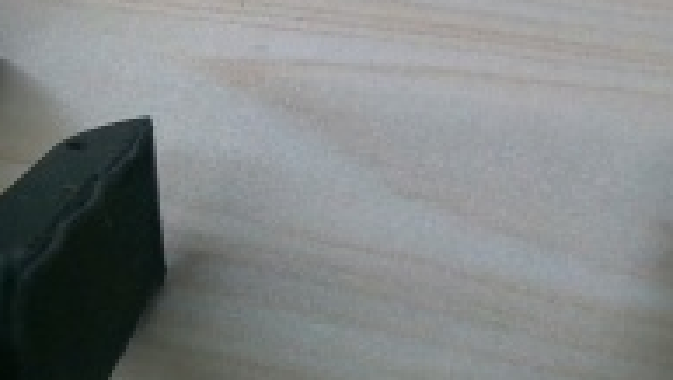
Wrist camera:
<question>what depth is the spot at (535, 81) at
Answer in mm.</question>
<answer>115 mm.</answer>
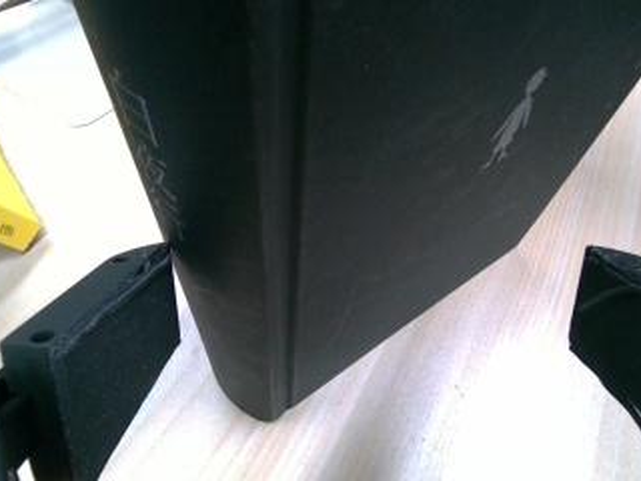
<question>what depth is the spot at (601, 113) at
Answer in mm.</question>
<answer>145 mm.</answer>
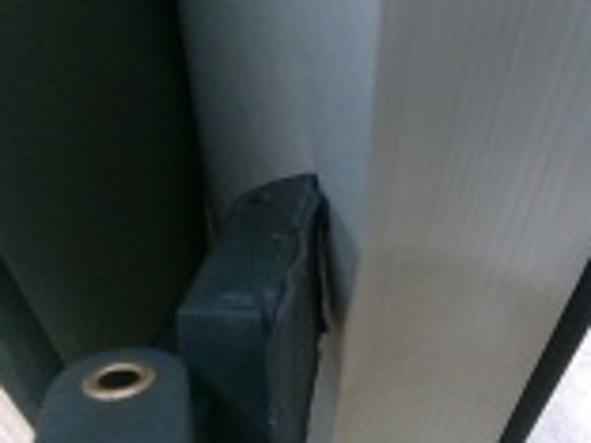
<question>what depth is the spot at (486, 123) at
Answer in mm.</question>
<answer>72 mm.</answer>
